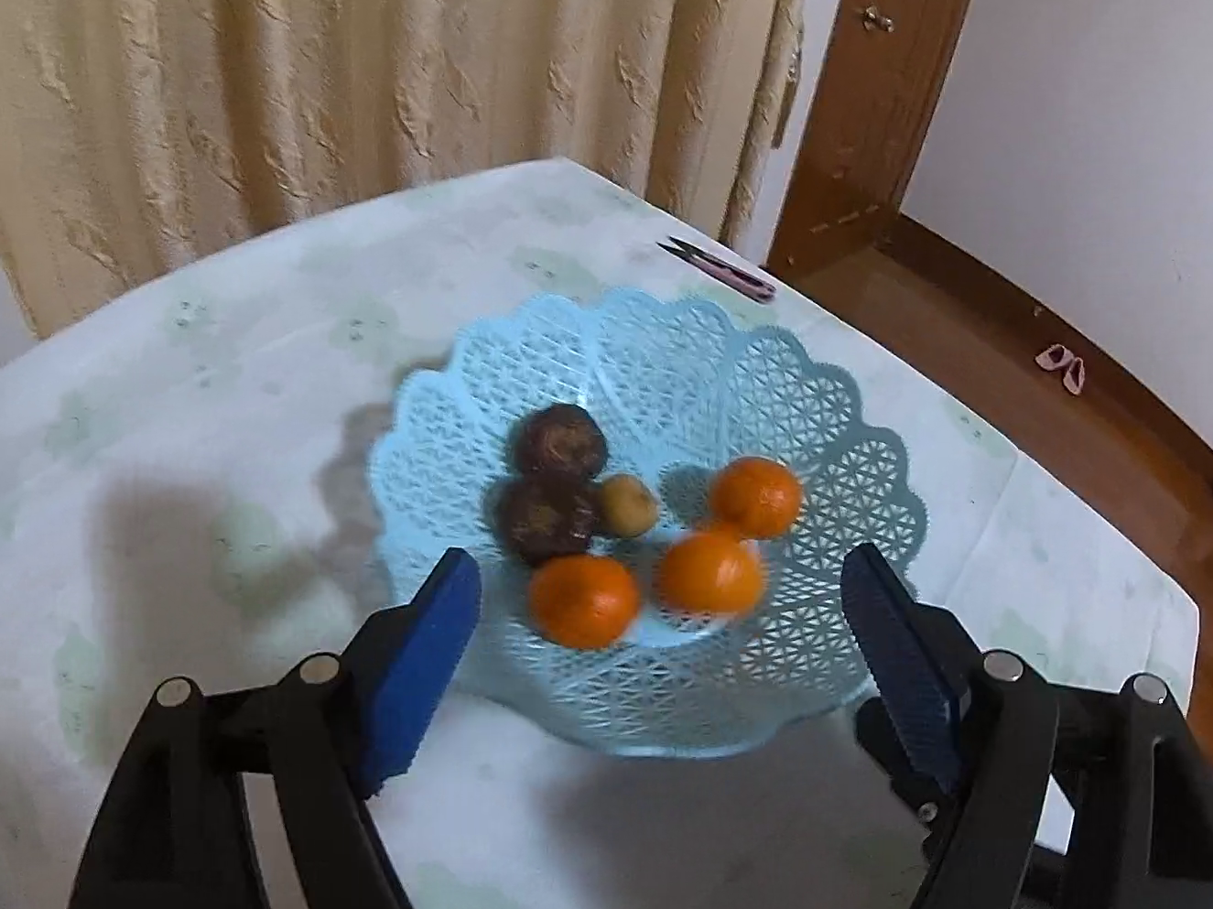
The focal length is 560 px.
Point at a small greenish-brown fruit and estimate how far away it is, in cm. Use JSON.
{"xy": [626, 506], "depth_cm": 22.8}
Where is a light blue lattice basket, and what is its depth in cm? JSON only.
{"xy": [850, 459], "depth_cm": 25.1}
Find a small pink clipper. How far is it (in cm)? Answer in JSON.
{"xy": [720, 270], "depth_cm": 42.1}
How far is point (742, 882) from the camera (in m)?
0.144
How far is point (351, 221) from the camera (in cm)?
38.0
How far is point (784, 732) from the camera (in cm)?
19.0
